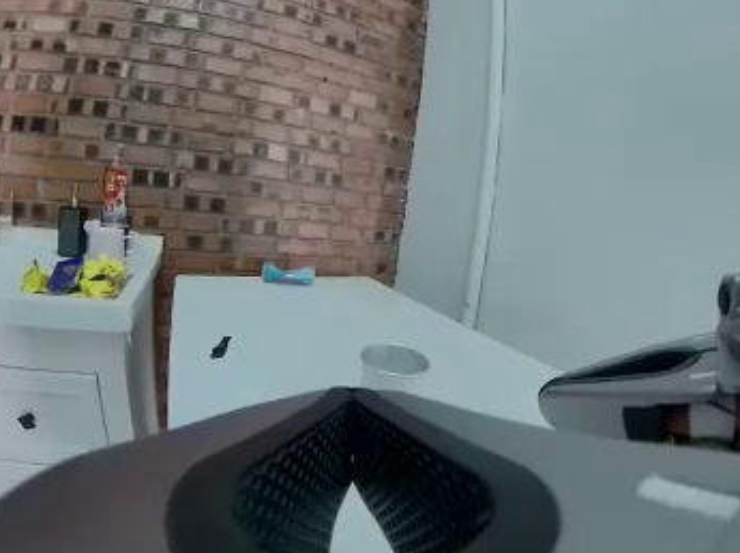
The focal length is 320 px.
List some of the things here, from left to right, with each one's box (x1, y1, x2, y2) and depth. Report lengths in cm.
small black object: [56, 186, 88, 257]; 68.3 cm
yellow snack bag: [75, 276, 120, 298]; 46.4 cm
yellow snack bag: [82, 255, 124, 283]; 55.1 cm
white cup: [84, 219, 133, 261]; 67.5 cm
clear bottle with red label: [101, 150, 131, 238]; 74.0 cm
white cup: [360, 343, 429, 392]; 35.6 cm

